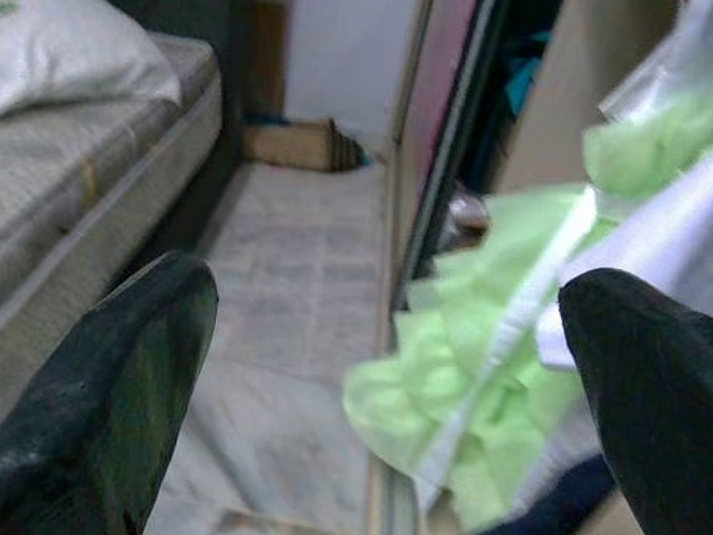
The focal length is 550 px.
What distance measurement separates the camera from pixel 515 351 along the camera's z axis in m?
0.608

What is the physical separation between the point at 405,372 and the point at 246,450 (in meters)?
0.375

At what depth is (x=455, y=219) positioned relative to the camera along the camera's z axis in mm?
983

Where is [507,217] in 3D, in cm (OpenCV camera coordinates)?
(17.1, -5.6, 62.6)

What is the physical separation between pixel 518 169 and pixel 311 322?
0.527 m

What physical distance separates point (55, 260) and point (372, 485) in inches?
22.38

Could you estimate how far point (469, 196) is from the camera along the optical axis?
3.277ft

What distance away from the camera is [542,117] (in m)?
0.928

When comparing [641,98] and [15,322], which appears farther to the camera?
[15,322]

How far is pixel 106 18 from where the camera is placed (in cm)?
97.0

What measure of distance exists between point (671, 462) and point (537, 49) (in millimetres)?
979

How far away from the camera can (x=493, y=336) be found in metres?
0.609

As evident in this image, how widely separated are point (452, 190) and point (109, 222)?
21.99 inches

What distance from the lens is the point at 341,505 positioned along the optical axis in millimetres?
883

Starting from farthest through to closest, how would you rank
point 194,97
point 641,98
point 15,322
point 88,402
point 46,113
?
point 194,97 > point 46,113 > point 15,322 > point 641,98 > point 88,402

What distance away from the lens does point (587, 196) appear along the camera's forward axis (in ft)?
1.850

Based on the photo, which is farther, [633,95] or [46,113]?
[46,113]

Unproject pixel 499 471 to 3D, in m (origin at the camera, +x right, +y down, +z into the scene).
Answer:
(0.158, 0.227, 0.619)

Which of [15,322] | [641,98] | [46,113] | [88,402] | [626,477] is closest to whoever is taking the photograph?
[88,402]

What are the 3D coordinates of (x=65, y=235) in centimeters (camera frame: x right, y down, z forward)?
(-39.1, -4.3, 72.7)

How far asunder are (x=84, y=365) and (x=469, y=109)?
85.4 centimetres

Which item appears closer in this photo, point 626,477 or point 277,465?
point 626,477

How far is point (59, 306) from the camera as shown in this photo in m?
0.719
